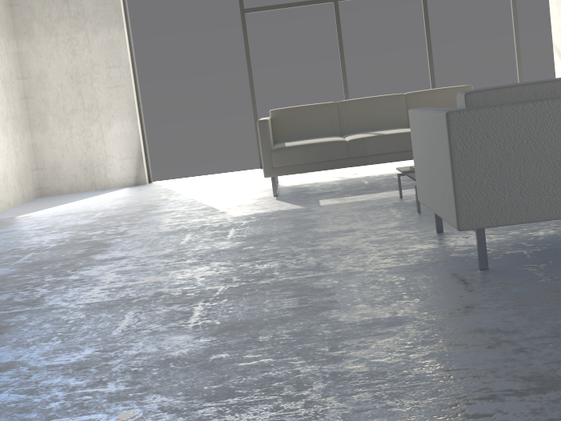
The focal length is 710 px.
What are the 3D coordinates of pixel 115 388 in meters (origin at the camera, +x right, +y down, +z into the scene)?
(-0.44, 0.47, 1.92)

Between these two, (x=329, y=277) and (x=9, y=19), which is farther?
(x=9, y=19)

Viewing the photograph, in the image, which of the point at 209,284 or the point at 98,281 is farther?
the point at 98,281

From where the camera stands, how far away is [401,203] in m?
4.34

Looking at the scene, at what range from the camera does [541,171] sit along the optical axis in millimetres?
2549

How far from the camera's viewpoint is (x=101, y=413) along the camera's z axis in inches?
69.6

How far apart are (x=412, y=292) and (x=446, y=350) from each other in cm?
57

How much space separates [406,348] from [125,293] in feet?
4.63

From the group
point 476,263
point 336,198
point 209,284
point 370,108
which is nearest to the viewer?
point 476,263

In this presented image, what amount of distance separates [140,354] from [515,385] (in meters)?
1.10

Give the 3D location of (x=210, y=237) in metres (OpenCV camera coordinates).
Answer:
(-0.39, 0.15, 4.01)

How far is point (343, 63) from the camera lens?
304 inches

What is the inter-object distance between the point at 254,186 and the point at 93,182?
93.0 inches

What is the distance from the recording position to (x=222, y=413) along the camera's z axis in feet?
5.51

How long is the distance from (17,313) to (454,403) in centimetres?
191

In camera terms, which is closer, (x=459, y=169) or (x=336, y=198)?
(x=459, y=169)

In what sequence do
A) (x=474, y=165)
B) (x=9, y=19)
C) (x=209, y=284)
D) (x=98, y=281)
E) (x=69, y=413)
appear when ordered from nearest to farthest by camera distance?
(x=69, y=413)
(x=474, y=165)
(x=209, y=284)
(x=98, y=281)
(x=9, y=19)

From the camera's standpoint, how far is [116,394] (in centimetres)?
188

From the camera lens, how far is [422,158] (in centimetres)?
311

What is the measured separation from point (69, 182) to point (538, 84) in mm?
6166

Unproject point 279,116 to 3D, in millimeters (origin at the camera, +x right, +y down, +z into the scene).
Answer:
(-6, -786, 5893)

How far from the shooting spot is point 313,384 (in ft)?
5.84

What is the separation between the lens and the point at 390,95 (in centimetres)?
587
